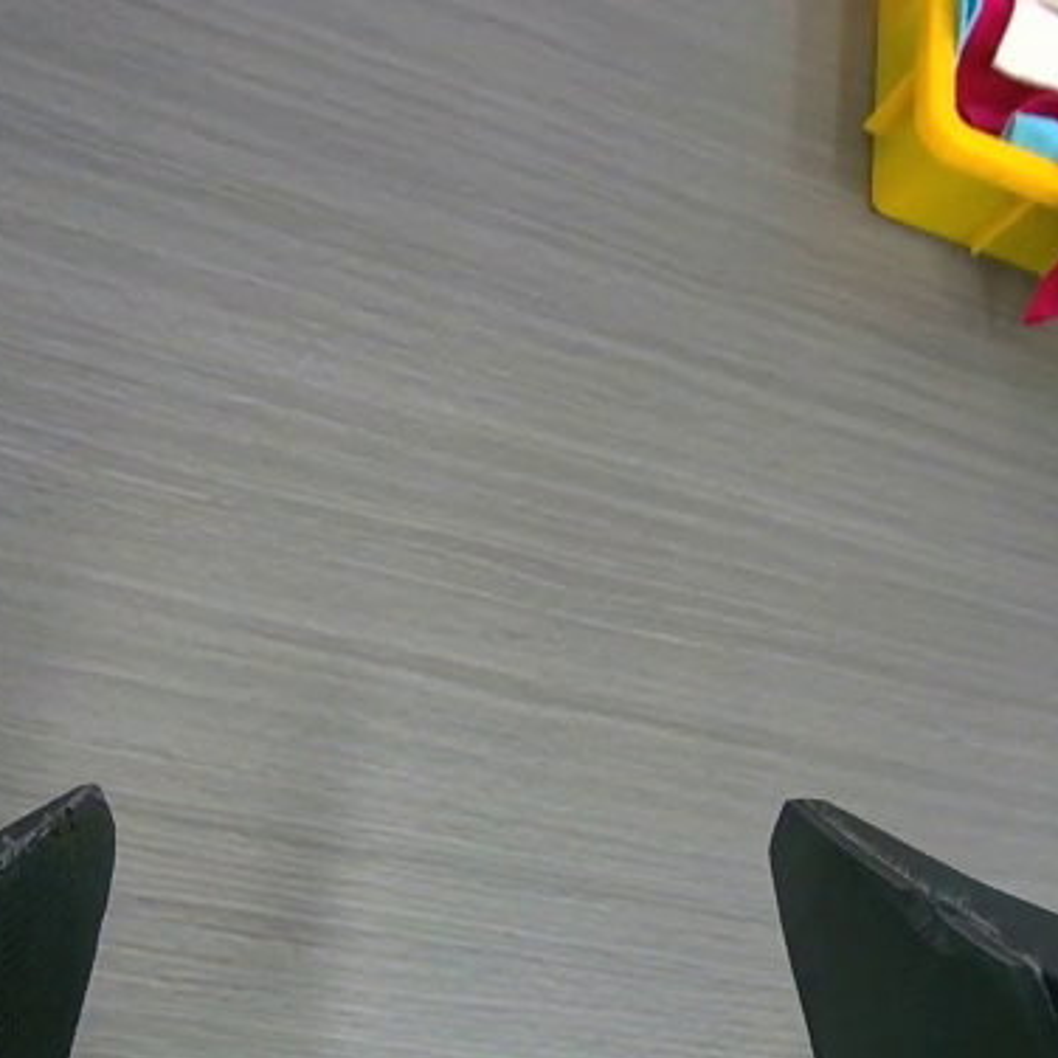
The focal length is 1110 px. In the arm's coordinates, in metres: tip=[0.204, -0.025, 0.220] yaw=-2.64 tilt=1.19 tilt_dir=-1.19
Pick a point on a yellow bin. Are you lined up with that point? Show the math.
Yellow bin: at (955, 181)
Spot straight below the gripper: (262, 926)
Error right in the image: about 0.272 m
Error up in the image: about 0.313 m
Image right, in the arm's axes = (cos(yaw), sin(yaw)) = (cos(-2.64), sin(-2.64)) = (-0.877, -0.481)
Image up, in the arm's axes = (-sin(yaw), cos(yaw)) = (0.481, -0.877)
Move = error right * image right + error up * image up = 0.272 * (-0.877, -0.481) + 0.313 * (0.481, -0.877) = (-0.088, -0.405) m
New position = tip + move = (0.204, -0.025) + (-0.088, -0.405) = (0.116, -0.430) m
Length of the move = sqrt((-0.088)^2 + (-0.405)^2) = 0.414 m
Lined up (within 0.02 m)? 0.414 >= 0.02, so no
